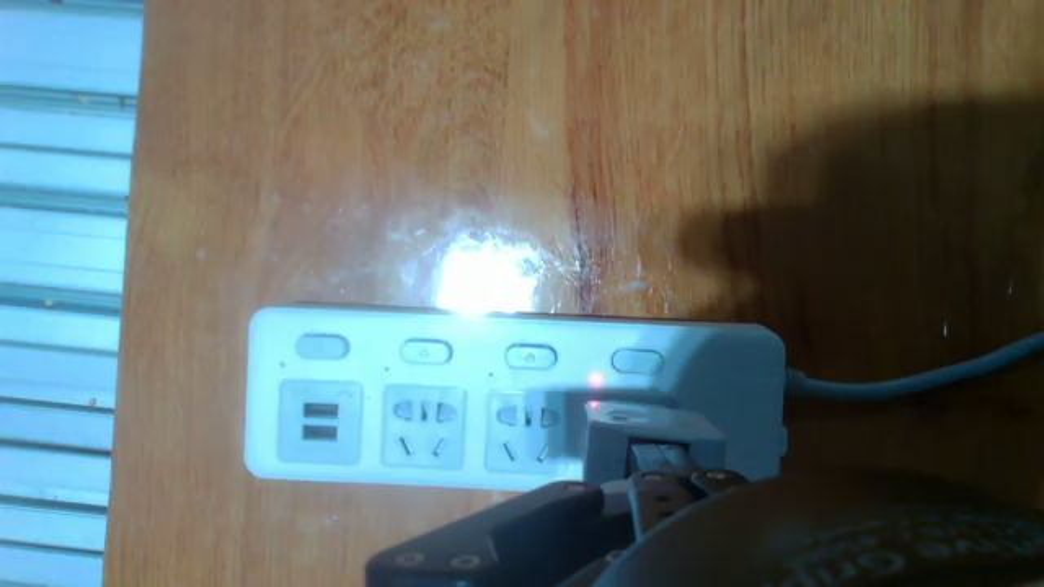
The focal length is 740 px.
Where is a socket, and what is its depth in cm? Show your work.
Location: (426, 414)
Endpoints: (384, 425), (464, 428)
Apparent span = √((464 − 384)² + (428 − 425)²) = 80 px
Real span ≈ 3.2 cm
Distance = focal length × real span ÷ apparent span = 740 × 3.2 ÷ 80 = 29.6 cm
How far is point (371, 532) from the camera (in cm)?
33.1
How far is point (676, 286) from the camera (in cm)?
32.1
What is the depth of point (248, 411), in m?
0.300
